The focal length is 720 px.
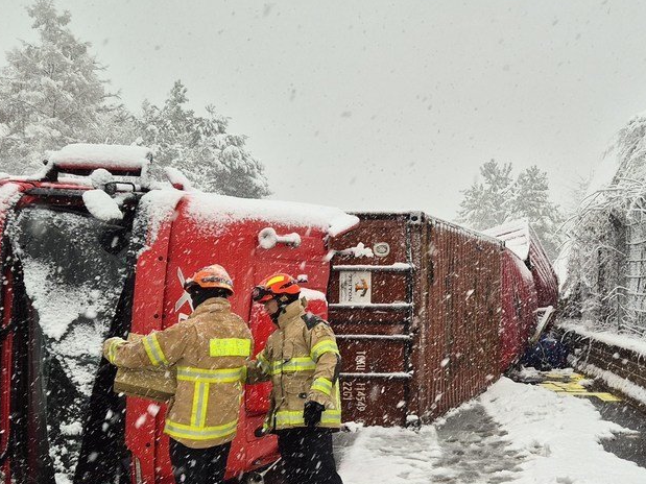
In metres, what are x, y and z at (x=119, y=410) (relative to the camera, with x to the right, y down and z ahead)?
(-1.36, 1.17, 5.20)

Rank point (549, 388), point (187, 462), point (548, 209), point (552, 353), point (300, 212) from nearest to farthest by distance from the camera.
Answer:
point (187, 462) < point (300, 212) < point (549, 388) < point (552, 353) < point (548, 209)

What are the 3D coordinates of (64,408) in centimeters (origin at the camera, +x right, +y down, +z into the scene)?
(-163, 110, 497)

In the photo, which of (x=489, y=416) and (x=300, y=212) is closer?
(x=300, y=212)

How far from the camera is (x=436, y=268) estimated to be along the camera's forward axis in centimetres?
847

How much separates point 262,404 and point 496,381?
7.61 m

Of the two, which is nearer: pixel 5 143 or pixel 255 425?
pixel 255 425

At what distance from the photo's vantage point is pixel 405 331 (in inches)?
318

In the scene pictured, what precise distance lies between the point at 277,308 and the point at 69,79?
133 feet

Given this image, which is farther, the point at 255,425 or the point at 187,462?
the point at 255,425

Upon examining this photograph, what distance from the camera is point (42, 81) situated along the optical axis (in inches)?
1597

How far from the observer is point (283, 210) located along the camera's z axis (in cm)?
624

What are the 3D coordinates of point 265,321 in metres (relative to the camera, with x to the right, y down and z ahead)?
(-0.43, 0.66, 5.97)

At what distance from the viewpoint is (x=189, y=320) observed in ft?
14.9

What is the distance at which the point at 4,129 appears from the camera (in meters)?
40.0

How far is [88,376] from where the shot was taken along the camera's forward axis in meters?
4.93

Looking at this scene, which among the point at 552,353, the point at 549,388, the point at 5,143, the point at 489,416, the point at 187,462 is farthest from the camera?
the point at 5,143

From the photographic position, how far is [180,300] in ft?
16.7

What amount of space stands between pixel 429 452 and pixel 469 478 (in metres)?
1.08

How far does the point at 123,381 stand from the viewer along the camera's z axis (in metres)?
4.61

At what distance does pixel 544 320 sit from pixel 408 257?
10746mm

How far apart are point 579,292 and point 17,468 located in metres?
13.5

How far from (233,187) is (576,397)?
37.0 meters
